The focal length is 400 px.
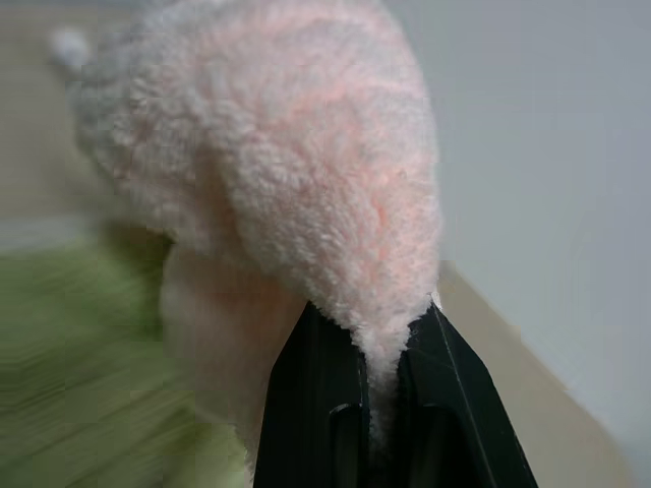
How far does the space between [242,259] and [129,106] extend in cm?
3.5

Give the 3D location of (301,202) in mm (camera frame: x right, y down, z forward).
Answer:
(-4, -7, 64)

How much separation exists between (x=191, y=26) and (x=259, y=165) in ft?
0.10

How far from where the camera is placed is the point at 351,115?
0.07 meters

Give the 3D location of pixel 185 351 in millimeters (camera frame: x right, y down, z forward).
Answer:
(-37, 28, 107)

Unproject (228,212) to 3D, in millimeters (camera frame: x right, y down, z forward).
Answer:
(-18, -6, 75)

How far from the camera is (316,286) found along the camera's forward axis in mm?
66

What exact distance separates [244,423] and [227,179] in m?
0.06

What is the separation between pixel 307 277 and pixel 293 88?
0.03m

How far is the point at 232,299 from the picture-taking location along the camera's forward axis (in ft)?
0.30

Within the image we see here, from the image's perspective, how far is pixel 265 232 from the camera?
0.07 m

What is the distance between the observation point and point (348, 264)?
0.06 m

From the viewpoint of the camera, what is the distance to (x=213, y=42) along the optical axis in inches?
2.70

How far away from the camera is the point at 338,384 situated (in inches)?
2.36

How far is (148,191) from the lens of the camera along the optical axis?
0.09 m

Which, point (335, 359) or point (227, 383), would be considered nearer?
point (335, 359)

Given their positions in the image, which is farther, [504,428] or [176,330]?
[176,330]

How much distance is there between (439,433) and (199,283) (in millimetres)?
64

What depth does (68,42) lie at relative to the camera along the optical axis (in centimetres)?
30.8

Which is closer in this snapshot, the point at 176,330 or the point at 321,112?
the point at 321,112

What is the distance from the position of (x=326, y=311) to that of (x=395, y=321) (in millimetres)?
12
